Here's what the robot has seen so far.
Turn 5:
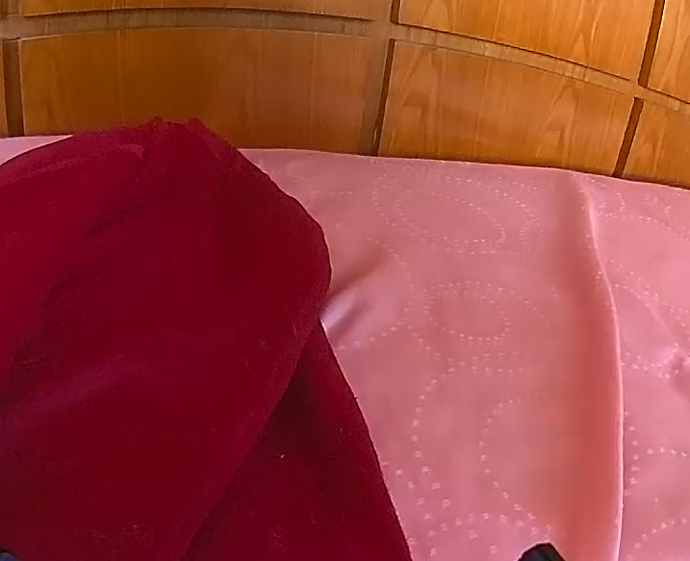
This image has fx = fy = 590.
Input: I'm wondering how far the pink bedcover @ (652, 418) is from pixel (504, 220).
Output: Roughly 9.8 inches
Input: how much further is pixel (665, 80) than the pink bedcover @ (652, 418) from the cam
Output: Roughly 17.0 inches
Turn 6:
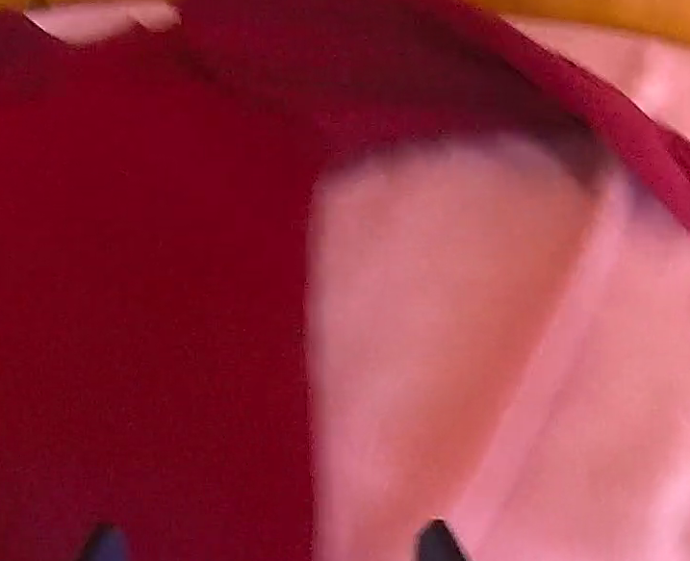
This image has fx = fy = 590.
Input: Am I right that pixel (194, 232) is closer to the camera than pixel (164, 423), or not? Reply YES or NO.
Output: NO
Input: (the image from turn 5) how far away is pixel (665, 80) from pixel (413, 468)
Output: Roughly 29.8 inches
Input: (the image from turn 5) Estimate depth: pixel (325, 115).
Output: Roughly 26.1 inches
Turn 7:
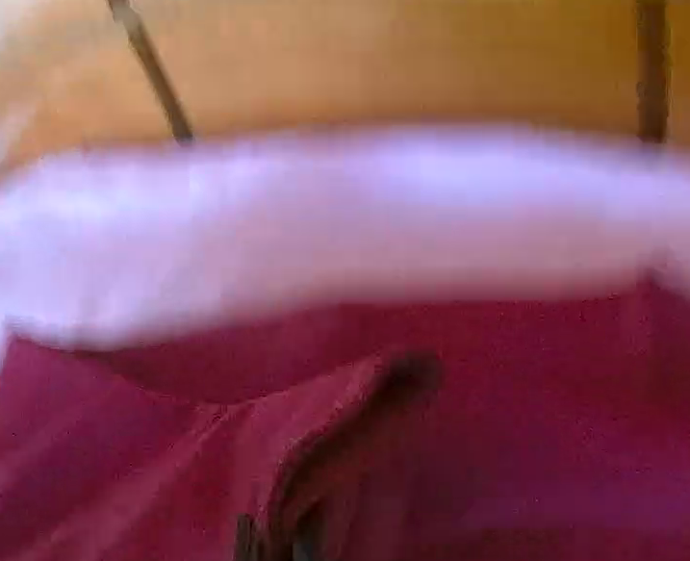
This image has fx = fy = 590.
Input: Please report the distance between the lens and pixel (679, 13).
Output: Roughly 10.7 inches
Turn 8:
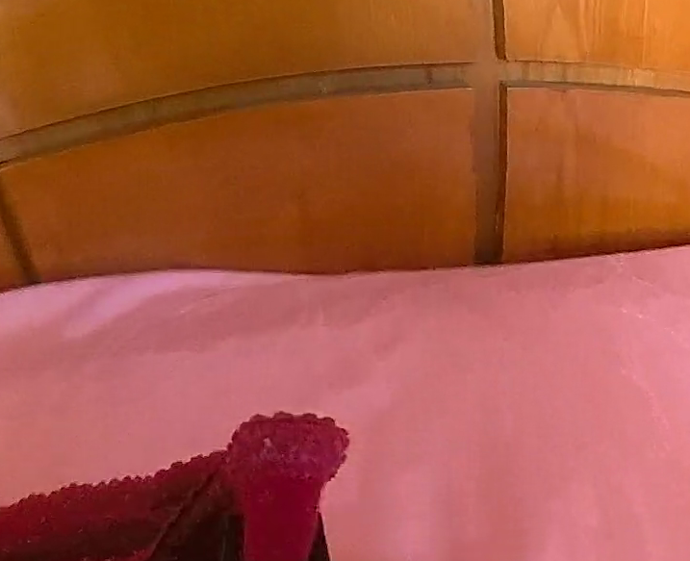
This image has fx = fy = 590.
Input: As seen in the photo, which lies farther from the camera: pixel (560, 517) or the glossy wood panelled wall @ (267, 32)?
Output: The glossy wood panelled wall @ (267, 32)
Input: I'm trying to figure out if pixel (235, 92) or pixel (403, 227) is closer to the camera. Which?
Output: Pixel (235, 92)
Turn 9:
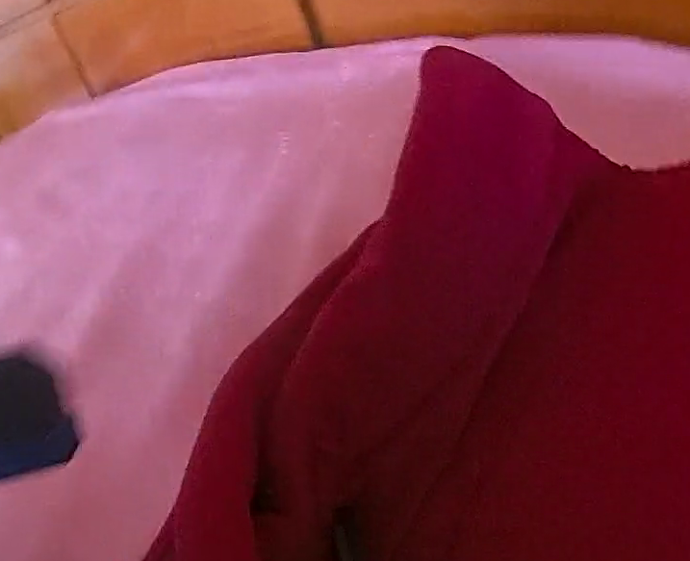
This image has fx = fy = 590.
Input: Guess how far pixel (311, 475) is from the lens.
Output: Roughly 4.6 inches
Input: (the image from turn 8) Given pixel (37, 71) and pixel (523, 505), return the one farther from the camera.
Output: Pixel (37, 71)
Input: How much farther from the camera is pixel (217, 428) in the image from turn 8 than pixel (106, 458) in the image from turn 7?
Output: 2.7 inches
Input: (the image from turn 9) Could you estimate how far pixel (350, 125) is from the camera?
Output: Roughly 16.6 inches
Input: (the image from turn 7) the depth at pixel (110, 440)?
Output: Roughly 9.5 inches
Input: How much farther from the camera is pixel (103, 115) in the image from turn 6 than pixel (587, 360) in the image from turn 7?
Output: 4.5 inches
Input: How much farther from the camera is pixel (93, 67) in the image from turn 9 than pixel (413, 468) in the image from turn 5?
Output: 18.7 inches
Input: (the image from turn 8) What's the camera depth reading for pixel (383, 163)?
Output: Roughly 17.1 inches
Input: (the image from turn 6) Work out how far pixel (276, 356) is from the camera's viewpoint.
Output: Roughly 8.7 inches
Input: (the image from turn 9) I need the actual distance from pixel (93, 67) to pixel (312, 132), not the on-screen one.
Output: Roughly 18.4 inches
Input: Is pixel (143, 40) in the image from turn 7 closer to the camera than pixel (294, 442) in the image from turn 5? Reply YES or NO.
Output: NO
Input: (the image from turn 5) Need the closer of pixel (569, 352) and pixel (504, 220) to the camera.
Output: Pixel (569, 352)
